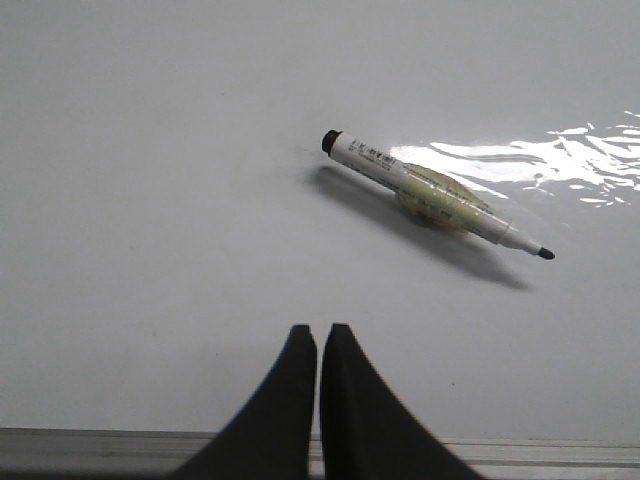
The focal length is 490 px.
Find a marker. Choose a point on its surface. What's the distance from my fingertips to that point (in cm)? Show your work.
Where the fingertips would meet: at (319, 360), depth ≈ 11.6 cm
Marker: at (430, 194), depth ≈ 25.2 cm
Ahead = object depth - fingertip depth = 25.2 - 11.6 = 13.6 cm
Right of the fingertips ≈ 5.6 cm
Down from the fingertips ≈ -4.6 cm
Straight-line distance = sqrt(ahead^2 + right^2 + down^2) = sqrt(13.6^2 + 5.6^2 + (-4.6)^2) = 15.4 cm
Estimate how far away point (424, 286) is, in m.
0.26
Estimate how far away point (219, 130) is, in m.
0.30
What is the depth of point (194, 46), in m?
0.32
